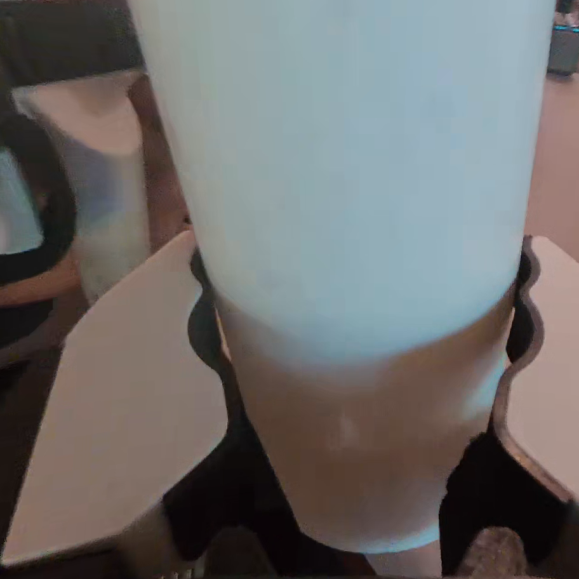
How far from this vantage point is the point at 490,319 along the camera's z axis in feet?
0.332

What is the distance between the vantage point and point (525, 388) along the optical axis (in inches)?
3.03

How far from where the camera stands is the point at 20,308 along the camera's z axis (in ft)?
0.629

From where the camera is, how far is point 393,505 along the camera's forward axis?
0.127 meters

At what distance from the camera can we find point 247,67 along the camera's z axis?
7.0 cm

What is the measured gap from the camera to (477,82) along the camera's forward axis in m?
0.069

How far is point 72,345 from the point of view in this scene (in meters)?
0.096
